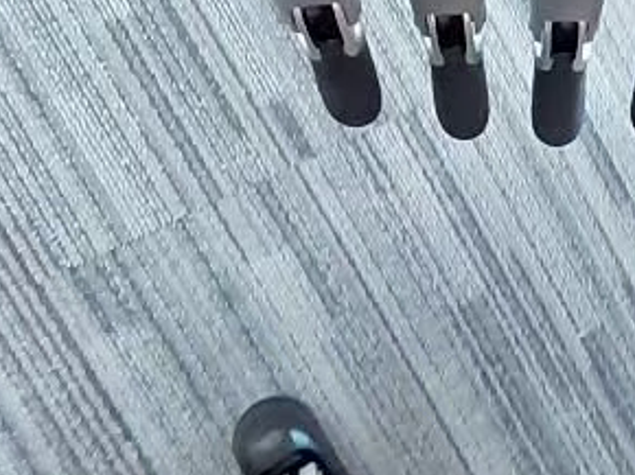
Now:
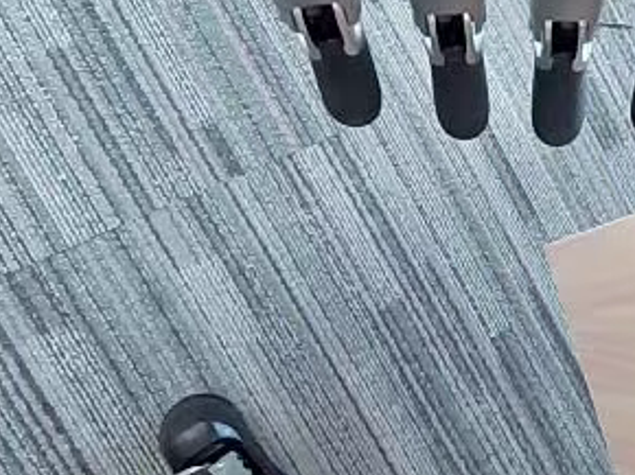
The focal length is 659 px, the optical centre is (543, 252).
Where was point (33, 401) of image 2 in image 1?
[100, 406]
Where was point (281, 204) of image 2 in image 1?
[355, 189]
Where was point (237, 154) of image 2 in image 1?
[308, 133]
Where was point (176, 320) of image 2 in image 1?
[246, 318]
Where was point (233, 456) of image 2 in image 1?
[312, 468]
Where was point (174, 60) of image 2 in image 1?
[238, 29]
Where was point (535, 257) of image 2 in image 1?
[629, 246]
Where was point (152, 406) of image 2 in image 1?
[223, 411]
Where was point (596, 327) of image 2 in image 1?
out of view
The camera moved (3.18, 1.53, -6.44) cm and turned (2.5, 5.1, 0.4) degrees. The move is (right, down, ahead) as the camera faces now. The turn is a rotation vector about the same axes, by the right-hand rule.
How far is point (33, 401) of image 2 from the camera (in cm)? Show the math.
Match in image 1: (100, 406)
Lens distortion: small
With the camera's turn undone = (100, 406) rotated by (-2.5, -5.1, -0.4) degrees = (4, 452)
Shift in y = 452 - 401 = 51 px
Pixels from centre = 452 - 252 = 200 px
Depth = (focal length * move down - pixels from centre * move ahead) / shift = (659 * 1.53 - 200 * (-6.44)) / 51 = (1008.27 - (-1288)) / 51 = 2296.27 / 51 = 45.0 cm
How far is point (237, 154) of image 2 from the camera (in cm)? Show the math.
Match in image 1: (308, 133)
Lens distortion: small
With the camera's turn undone = (308, 133) rotated by (-2.5, -5.1, -0.4) degrees = (241, 161)
Shift in y = 161 - 154 = 7 px, too small to triangulate
Estimated depth ≈ 52.9 cm
